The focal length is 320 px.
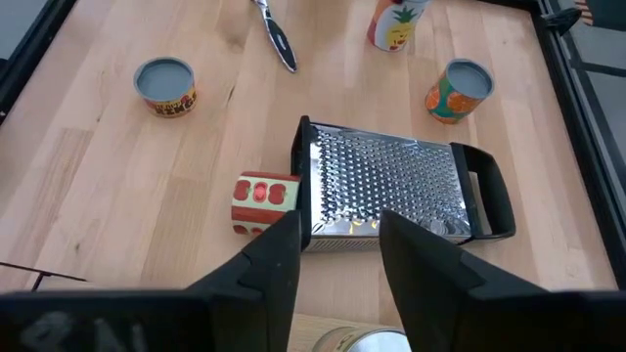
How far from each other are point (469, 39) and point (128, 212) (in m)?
0.548

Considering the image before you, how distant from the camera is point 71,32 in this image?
0.409 m

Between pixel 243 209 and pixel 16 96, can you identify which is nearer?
pixel 243 209

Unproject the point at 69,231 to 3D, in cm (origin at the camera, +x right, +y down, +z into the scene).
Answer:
(-23.7, 5.6, 30.8)

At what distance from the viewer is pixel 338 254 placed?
33.7cm

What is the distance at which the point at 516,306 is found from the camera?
0.045 m

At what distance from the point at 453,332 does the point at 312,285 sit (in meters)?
0.273

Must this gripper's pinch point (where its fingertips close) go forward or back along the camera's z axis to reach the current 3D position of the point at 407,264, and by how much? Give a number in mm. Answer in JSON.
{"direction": "back", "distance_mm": 28}

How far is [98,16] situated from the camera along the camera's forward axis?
1.397 ft

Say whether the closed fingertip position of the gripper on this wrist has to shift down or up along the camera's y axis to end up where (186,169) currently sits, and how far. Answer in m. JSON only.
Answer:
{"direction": "up", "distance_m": 0.024}

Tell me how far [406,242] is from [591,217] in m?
0.465

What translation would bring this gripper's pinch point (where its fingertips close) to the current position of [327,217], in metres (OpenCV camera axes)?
(0.002, 0.019, 0.167)

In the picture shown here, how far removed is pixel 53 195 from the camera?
0.320 metres

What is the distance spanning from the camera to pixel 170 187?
0.341 meters

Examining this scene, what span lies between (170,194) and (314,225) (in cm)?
16.9

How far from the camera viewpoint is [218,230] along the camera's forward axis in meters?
0.329

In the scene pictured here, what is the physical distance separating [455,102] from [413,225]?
358 mm

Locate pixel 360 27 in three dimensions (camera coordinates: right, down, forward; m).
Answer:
(0.074, -0.226, 0.487)

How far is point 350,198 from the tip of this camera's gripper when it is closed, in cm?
18.2

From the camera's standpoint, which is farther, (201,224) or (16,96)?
(16,96)

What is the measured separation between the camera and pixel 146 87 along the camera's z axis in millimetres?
355

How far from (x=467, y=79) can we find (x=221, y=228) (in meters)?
0.345

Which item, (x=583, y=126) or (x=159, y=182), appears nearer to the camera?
(x=159, y=182)

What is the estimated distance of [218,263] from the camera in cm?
31.6

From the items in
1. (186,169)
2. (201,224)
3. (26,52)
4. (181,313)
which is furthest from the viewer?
(26,52)

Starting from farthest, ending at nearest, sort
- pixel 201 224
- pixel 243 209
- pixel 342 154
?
pixel 201 224
pixel 342 154
pixel 243 209

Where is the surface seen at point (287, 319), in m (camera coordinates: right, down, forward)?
(-0.006, 0.036, 0.079)
